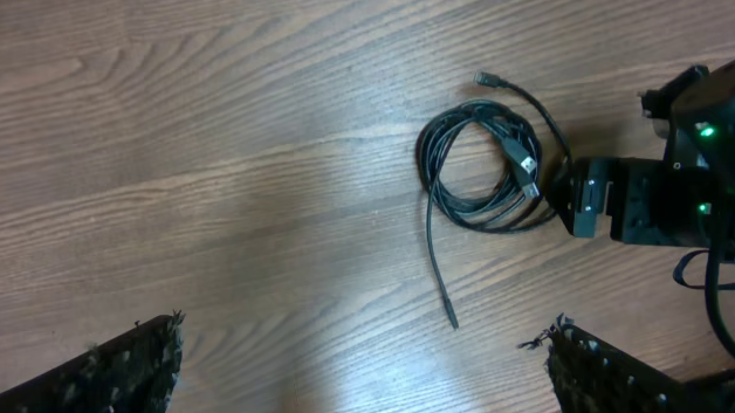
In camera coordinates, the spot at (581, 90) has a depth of 39 centimeters.
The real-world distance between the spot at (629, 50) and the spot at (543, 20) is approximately 10 centimeters.
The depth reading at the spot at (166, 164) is 36 centimeters.
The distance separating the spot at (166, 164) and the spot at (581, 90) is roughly 42 centimeters.
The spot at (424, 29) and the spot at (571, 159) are 20 centimeters apart.
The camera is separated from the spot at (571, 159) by 39 centimeters.
